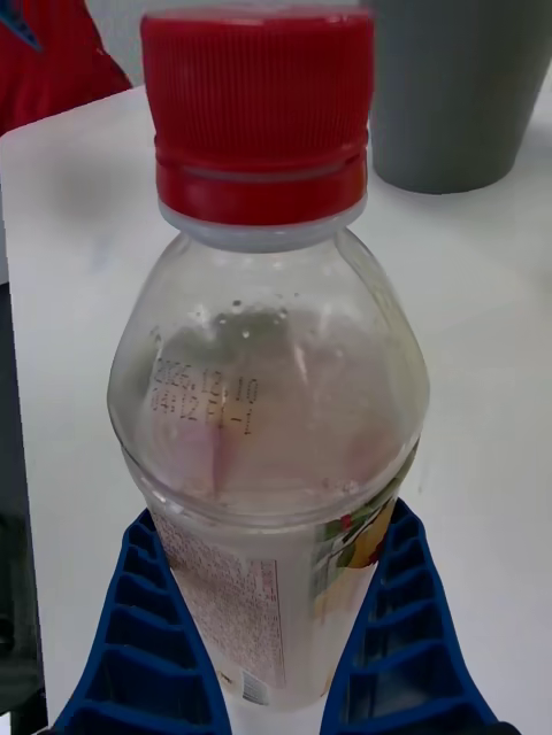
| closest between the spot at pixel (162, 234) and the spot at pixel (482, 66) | the spot at pixel (482, 66) |
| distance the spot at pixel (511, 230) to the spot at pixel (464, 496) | 0.281 meters |
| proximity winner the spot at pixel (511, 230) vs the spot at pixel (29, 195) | the spot at pixel (511, 230) |
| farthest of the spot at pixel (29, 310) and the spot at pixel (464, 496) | the spot at pixel (29, 310) |
